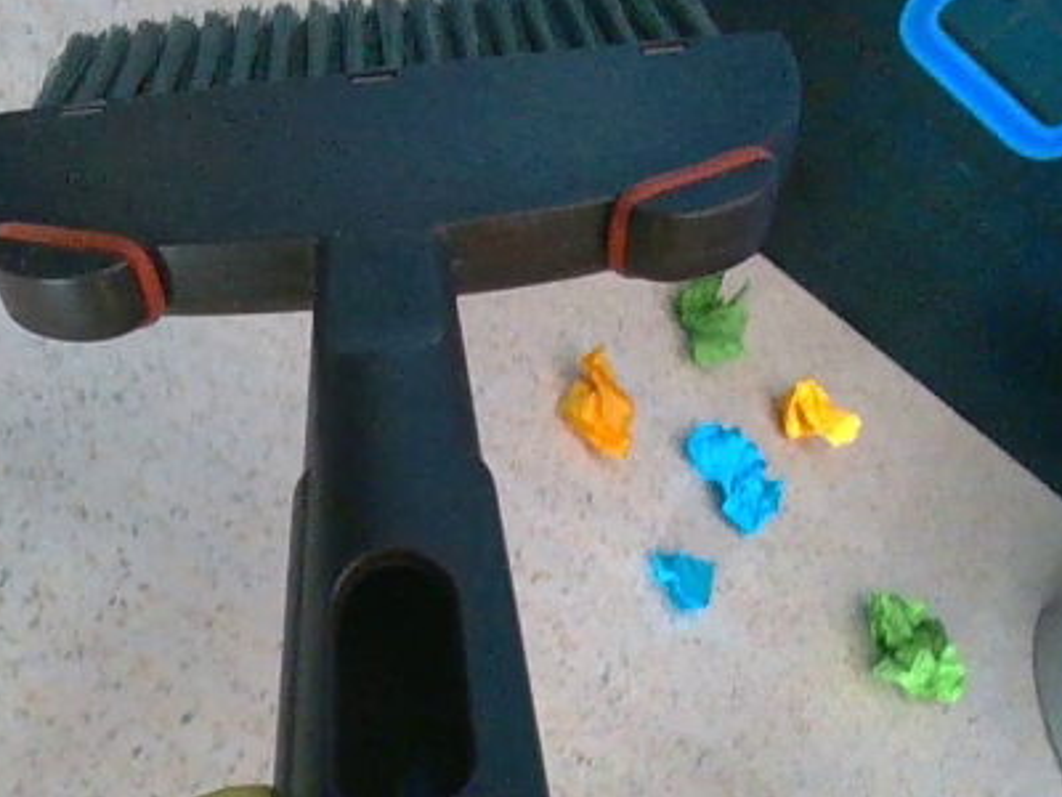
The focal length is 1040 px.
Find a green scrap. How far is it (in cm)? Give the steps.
Position in the image: (922, 665)
Opposite edges: (877, 648), (954, 648)
Size in pixels = 954 - 877 = 77 px
Actual size ~ 3.8 cm
Depth = focal length * actual size / size in pixels = 1040 * 3.8 / 77 = 51.3 cm
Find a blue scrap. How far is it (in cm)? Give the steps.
Position in the image: (728, 460)
Opposite edges: (704, 426), (766, 518)
Size in pixels = sqrt((766 - 704)**2 + (518 - 426)**2) = 111 px
Actual size ~ 5.5 cm
Depth = focal length * actual size / size in pixels = 1040 * 5.5 / 111 = 51.5 cm
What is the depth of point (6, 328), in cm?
34.6
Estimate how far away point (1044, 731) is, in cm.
58.2
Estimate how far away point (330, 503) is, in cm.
10.8
